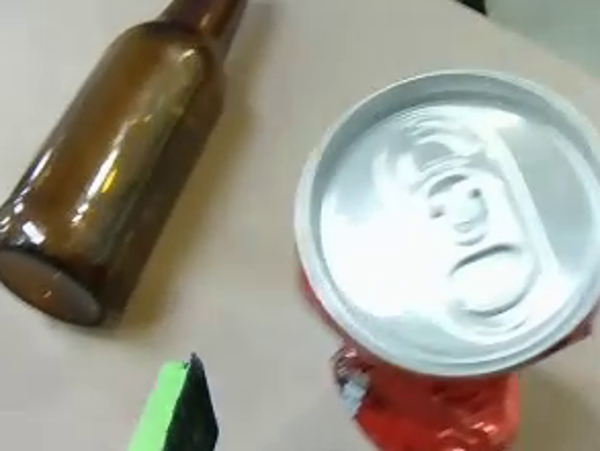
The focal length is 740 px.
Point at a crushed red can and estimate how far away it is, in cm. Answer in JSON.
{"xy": [461, 199], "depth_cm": 11.8}
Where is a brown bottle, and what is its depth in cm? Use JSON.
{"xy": [74, 232], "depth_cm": 22.3}
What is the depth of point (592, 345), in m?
0.22
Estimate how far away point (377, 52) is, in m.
0.33
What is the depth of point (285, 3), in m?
0.36
